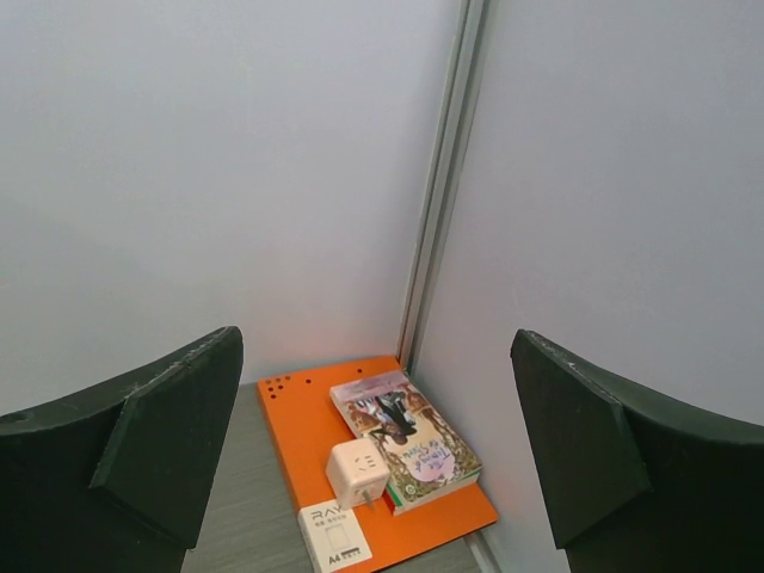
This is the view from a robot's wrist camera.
Prompt: Which side of the illustrated paper booklet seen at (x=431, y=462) would I tap, right or left as seen in the image, to move it closer to the orange folder?
Response: Right

Prompt: Quick one: tapping the illustrated paper booklet to move it farther from the orange folder. left or right side, as seen in the image?
Response: Left

